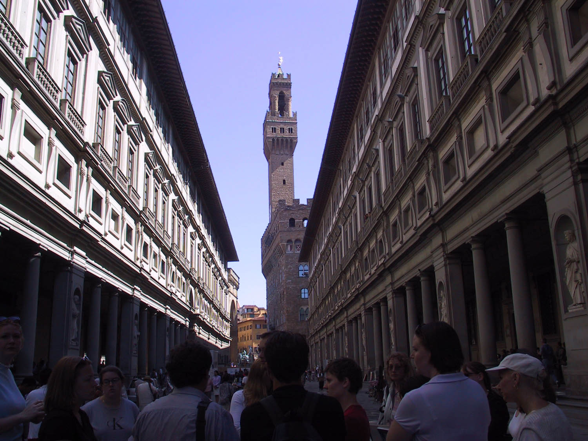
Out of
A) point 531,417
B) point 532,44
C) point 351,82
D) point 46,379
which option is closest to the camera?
point 531,417

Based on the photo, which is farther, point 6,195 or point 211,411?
point 6,195

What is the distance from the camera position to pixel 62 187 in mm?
19016

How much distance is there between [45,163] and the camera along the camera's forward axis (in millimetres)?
17562

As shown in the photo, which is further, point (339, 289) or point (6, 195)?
point (339, 289)

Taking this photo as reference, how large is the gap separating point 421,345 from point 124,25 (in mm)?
28260

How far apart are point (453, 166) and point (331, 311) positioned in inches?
1365

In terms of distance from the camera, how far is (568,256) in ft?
38.5

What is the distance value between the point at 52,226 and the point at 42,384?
365 inches

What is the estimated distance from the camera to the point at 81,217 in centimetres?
2080

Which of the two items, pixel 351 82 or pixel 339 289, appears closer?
pixel 351 82

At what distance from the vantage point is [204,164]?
48.7 meters

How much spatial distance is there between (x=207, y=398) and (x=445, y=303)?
17.1 m

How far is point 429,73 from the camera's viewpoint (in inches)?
827

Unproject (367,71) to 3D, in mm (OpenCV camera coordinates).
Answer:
(4258, -8630, 32281)

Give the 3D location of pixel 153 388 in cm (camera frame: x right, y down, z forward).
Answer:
(-367, 440, 1457)

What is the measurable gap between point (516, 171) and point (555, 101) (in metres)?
2.72

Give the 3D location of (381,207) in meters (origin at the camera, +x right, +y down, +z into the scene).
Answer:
(4.51, -0.67, 28.67)

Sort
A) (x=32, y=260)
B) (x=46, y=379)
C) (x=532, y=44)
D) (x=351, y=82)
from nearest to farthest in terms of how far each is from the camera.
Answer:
1. (x=46, y=379)
2. (x=532, y=44)
3. (x=32, y=260)
4. (x=351, y=82)

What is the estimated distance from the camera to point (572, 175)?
1150 centimetres

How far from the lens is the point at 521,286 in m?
14.5

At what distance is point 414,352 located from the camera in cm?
381

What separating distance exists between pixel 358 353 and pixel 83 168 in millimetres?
25457
